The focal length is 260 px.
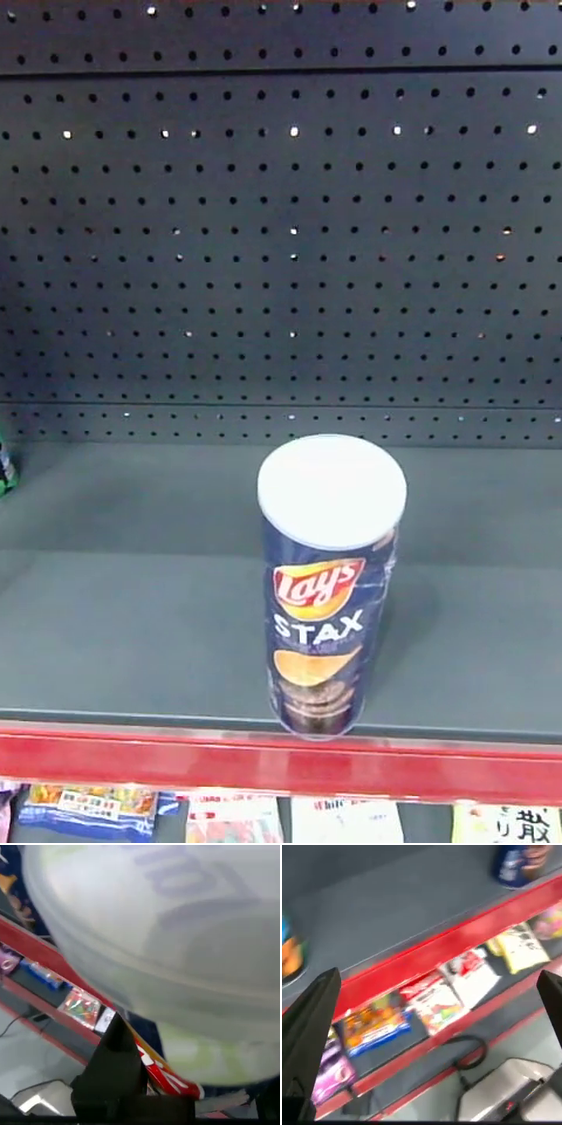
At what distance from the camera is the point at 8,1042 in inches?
50.30

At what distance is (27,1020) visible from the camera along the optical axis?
1196 mm

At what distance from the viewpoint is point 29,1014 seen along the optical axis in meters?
1.199

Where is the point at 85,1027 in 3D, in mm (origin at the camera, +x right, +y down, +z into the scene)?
(-154, 122, 751)

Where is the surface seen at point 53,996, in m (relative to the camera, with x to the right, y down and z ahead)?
(-0.256, 0.034, 0.797)

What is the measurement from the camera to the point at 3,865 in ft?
0.903

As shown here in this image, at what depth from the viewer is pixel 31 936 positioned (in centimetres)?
38.1

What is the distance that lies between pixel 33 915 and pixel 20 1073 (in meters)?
1.083

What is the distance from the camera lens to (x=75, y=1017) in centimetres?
75.9

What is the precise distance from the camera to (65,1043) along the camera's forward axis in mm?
1153

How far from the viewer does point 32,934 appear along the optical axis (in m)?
0.382

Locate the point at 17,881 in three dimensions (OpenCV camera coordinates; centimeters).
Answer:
(-12.9, -11.1, 29.0)

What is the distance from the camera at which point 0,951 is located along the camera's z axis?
34.76 inches

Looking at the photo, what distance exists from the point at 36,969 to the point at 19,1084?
648mm
